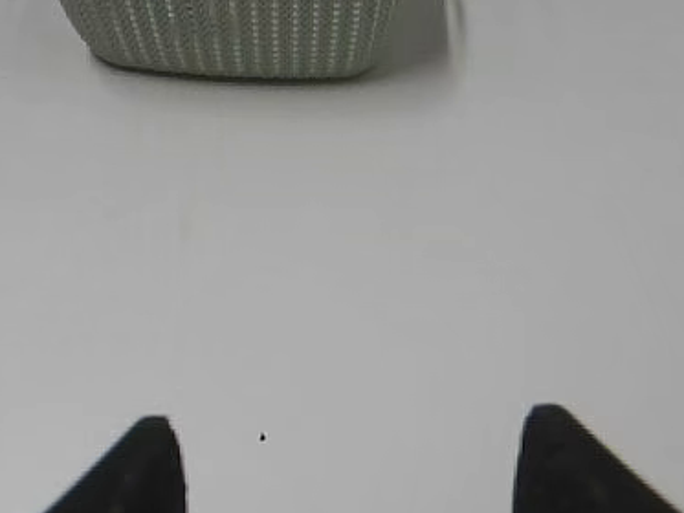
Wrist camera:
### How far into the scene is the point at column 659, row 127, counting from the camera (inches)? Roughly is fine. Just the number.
20

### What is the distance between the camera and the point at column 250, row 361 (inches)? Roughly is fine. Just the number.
16

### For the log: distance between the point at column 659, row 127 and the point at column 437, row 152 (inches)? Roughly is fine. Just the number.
5

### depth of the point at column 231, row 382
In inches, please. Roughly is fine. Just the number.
15

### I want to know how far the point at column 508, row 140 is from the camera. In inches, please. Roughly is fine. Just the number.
19

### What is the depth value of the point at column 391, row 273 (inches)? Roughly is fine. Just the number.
17

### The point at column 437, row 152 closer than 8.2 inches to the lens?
No

